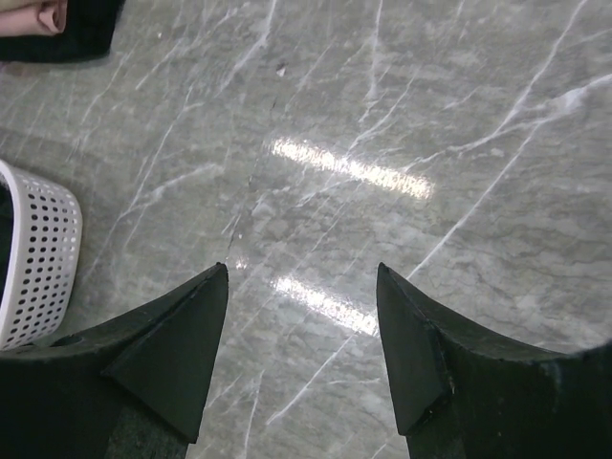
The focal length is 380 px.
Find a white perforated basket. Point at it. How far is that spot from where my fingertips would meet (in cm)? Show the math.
Where the fingertips would meet: at (299, 274), depth ~ 14.9 cm
White perforated basket: at (38, 258), depth ~ 40.3 cm
Forward = object depth - fingertip depth = 40.3 - 14.9 = 25.4 cm
Right of the fingertips ~ -29.2 cm
Down from the fingertips ~ 1.5 cm
Distance = sqrt(forward**2 + right**2 + down**2) = sqrt(25.4**2 + (-29.2)**2 + 1.5**2) = 38.7 cm
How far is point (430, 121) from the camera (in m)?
0.289
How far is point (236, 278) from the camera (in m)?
0.362
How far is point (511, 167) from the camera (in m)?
0.264
